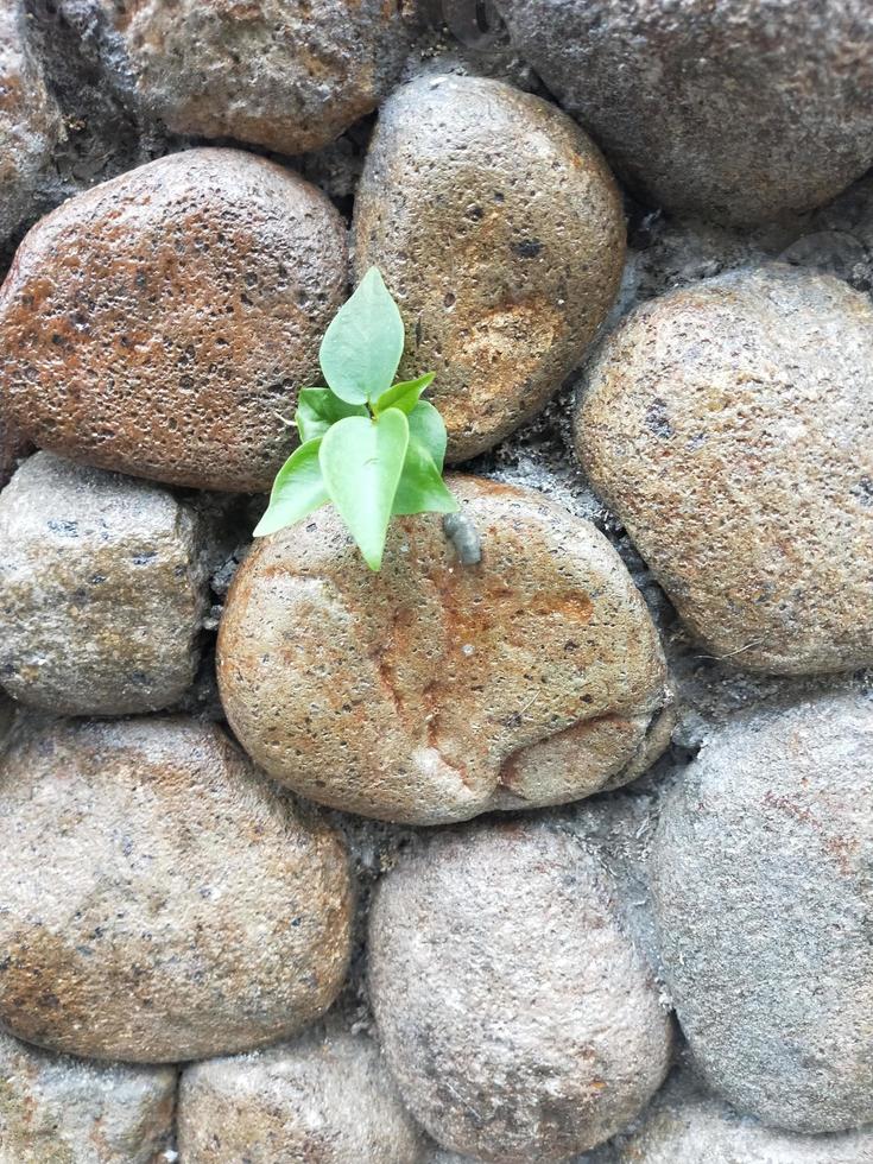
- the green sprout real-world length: 11.7 centimeters
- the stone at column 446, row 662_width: 18.7 centimeters
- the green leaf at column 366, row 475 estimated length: 5.6 centimeters
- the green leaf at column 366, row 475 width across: 2.9 centimeters
